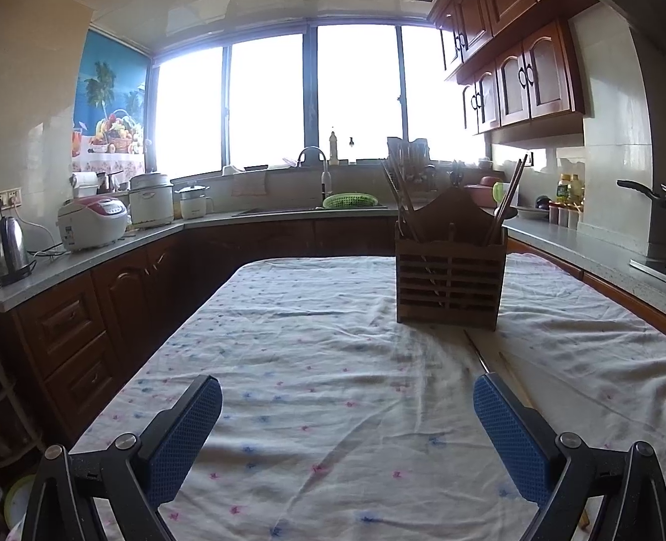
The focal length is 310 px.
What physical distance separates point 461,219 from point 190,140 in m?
2.305

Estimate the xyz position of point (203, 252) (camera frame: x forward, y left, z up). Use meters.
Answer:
(1.519, 0.685, 0.103)

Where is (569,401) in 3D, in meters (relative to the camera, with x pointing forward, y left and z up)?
(0.209, -0.227, -0.124)

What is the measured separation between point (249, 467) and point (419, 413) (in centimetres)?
14.8

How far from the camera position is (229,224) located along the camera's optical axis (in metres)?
1.479

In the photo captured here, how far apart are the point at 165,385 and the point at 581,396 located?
1.435 ft

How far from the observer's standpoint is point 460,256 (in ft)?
1.185

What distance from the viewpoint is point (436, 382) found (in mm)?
276

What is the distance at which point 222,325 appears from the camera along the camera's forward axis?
1.389 ft

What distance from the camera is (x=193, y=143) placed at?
6.768ft

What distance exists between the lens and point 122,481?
1.74 inches

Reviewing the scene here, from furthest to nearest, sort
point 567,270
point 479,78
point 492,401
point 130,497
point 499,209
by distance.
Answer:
point 479,78, point 567,270, point 499,209, point 492,401, point 130,497

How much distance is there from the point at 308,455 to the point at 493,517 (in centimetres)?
14.1

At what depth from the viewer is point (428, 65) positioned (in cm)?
182.6

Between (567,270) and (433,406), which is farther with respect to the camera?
(567,270)

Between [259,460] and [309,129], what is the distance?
214.9 centimetres

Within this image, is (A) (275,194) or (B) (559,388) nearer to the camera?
(B) (559,388)

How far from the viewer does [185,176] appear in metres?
2.111

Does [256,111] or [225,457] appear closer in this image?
[225,457]

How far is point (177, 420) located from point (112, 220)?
4.204 feet

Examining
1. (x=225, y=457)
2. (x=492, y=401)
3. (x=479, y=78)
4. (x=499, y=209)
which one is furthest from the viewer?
(x=479, y=78)

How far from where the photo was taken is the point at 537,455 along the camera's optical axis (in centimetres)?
5.3

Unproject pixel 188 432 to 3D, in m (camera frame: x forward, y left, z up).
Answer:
(0.076, 0.044, -0.048)
